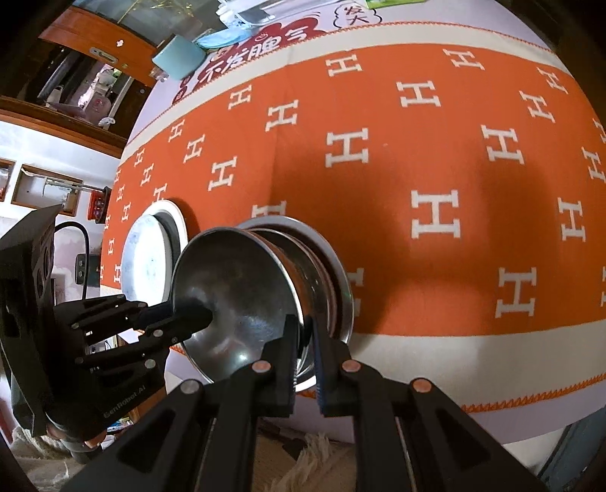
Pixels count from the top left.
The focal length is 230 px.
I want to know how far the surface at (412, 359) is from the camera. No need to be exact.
Around 18 cm.

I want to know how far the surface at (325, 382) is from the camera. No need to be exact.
Around 7 cm.

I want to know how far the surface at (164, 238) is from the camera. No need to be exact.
Around 27 cm.

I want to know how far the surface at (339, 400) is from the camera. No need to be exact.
Around 7 cm.

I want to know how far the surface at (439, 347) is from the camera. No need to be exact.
Around 17 cm.

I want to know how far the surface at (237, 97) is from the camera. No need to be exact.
Around 30 cm.

